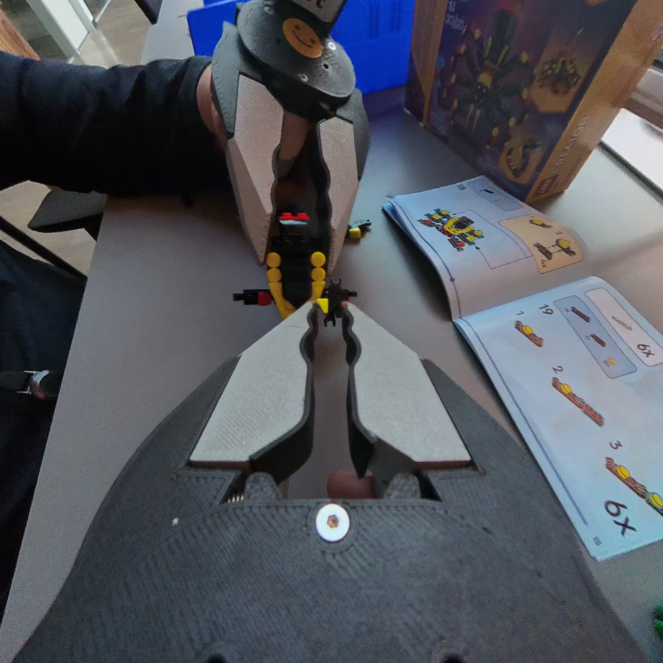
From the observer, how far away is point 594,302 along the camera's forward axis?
17.9 centimetres

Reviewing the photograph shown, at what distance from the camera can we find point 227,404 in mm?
78

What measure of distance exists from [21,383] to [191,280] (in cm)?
15.8

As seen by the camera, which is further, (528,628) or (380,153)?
(380,153)

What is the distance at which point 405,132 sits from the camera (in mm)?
304

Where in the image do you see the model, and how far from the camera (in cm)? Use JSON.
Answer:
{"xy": [296, 272], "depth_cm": 14.6}

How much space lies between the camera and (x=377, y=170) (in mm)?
279

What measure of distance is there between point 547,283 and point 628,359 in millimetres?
62

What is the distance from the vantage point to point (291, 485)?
6.10 inches

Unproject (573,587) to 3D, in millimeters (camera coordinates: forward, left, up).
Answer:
(46, -40, -42)

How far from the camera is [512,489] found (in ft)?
0.193

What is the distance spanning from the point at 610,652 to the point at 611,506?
0.453 feet

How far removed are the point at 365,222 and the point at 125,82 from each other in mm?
247

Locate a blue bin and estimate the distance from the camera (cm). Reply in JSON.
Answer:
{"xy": [376, 43], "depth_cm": 30.7}

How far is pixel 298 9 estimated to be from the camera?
16.8 cm

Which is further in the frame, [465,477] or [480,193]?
[480,193]

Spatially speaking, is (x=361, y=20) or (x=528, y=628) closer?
(x=528, y=628)

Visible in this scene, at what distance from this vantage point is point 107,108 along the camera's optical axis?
25.1 centimetres

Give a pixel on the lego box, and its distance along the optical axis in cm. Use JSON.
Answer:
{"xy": [520, 89], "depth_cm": 19.5}

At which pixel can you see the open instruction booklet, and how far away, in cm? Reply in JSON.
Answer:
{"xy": [538, 305], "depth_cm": 18.4}

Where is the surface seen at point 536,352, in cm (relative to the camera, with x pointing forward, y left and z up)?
(17.0, -12.5, -1.3)
